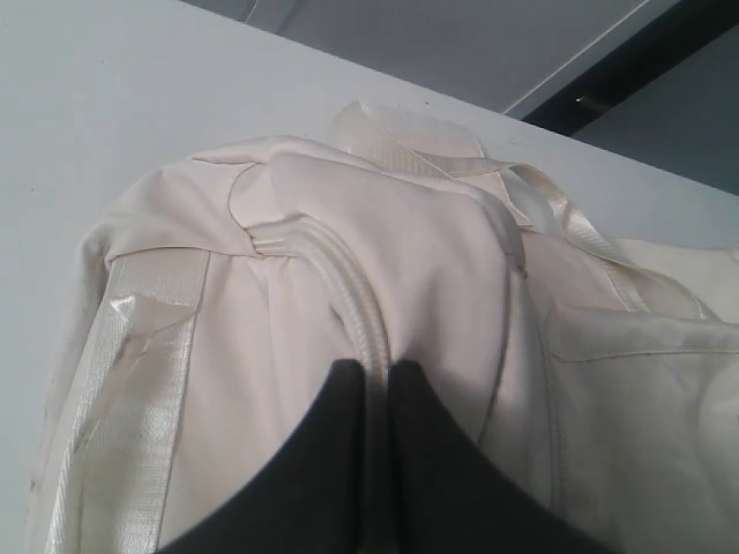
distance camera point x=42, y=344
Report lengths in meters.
~0.26 m

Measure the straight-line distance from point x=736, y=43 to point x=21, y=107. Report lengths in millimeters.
~720 mm

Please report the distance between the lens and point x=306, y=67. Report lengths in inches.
~17 in

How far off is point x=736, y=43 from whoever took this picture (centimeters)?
~66 cm

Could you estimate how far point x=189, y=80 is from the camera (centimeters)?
~37 cm

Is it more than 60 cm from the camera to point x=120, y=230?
no

